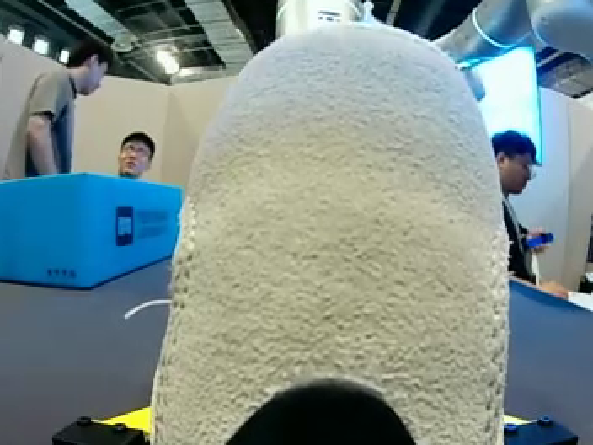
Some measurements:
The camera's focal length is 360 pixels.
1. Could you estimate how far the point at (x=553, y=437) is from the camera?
approx. 5.5 cm
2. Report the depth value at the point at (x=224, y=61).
approx. 538.2 cm
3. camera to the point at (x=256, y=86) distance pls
approx. 7.4 cm
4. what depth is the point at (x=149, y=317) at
approx. 29.3 cm
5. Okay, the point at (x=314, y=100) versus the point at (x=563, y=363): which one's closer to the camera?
the point at (x=314, y=100)
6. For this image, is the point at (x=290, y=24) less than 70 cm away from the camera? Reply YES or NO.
YES
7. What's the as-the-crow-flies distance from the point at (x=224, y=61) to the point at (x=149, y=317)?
approx. 588.0 cm
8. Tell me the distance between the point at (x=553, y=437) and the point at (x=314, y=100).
approx. 9.2 cm
